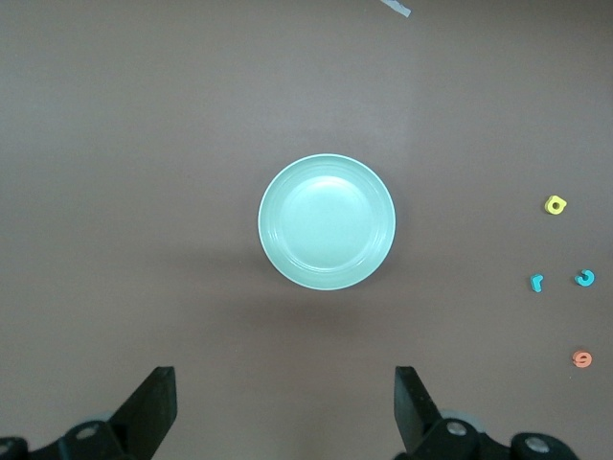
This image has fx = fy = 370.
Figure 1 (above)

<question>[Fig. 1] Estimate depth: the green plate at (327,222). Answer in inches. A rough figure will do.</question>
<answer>22 inches</answer>
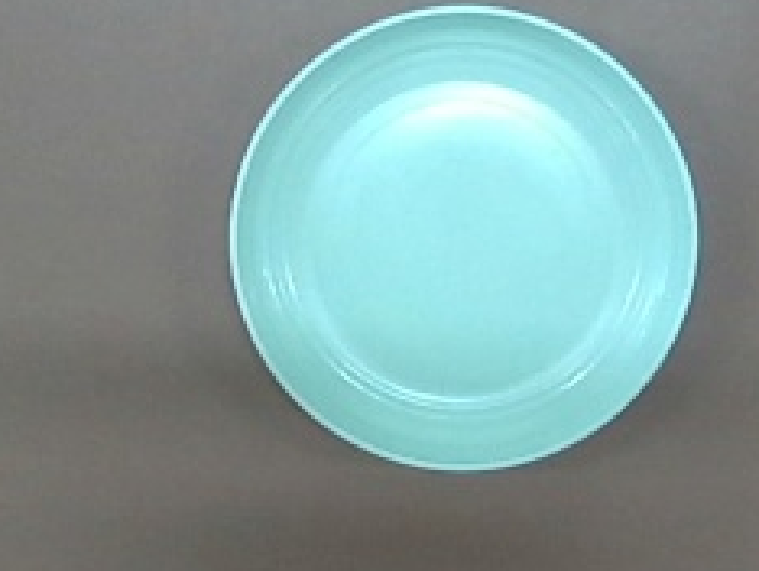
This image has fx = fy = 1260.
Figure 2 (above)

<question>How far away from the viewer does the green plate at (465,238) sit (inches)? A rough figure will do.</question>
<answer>22 inches</answer>
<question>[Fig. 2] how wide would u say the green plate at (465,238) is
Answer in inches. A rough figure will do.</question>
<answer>8 inches</answer>
